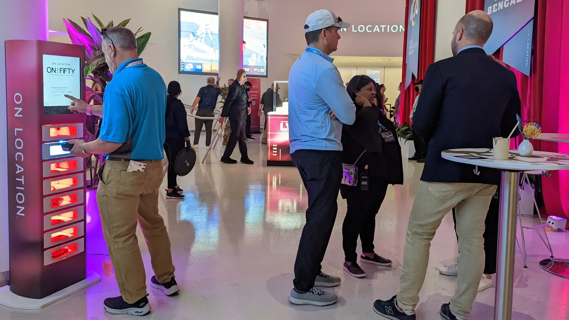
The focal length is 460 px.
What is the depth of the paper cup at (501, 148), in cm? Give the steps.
Edge pixels: (501, 136), (501, 160)
True size ≈ 9.3 cm
Apparent size = 160 - 136 = 24 px
Depth = focal length * true size / apparent size = 460 * 9.3 / 24 = 178.2 cm
